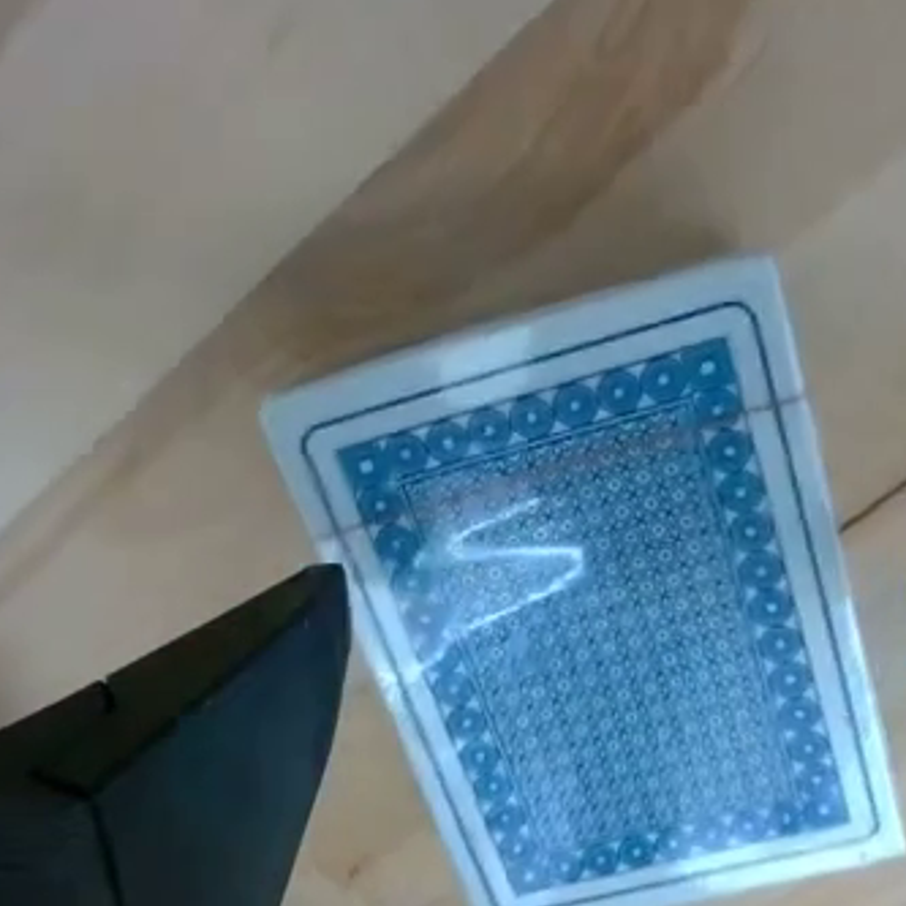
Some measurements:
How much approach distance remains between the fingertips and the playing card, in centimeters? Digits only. 1
